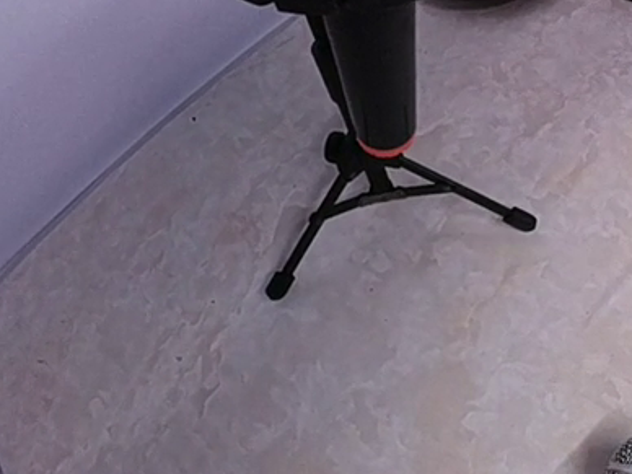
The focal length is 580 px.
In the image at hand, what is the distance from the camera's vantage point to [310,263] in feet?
1.383

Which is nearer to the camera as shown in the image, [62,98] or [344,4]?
[344,4]

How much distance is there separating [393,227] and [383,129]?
5.85 inches

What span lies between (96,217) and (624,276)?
0.447 m

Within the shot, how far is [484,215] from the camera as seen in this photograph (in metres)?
0.396

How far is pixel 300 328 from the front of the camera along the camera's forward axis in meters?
0.398

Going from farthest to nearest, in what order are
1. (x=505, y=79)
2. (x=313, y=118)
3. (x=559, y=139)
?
1. (x=313, y=118)
2. (x=505, y=79)
3. (x=559, y=139)

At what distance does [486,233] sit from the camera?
1.275 feet

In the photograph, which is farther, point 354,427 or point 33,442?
point 33,442

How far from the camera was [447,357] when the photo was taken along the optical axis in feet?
1.168

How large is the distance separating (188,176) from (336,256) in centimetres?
16.8

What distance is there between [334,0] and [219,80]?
1.463 ft

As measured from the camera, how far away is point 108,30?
1.569ft

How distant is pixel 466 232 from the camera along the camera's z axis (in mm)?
394

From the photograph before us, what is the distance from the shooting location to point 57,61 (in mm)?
466

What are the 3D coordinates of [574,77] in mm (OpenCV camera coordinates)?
(211, -133, 429)

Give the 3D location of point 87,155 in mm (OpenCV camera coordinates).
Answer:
(-230, -81, 544)

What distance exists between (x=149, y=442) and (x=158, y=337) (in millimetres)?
81

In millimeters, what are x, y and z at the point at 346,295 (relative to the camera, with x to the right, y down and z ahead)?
(21, 41, 400)

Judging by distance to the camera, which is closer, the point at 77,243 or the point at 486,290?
the point at 486,290

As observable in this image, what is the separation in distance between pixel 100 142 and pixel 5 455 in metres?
0.309

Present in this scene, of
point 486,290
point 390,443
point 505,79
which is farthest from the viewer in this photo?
point 505,79

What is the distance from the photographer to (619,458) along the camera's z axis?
0.854 feet
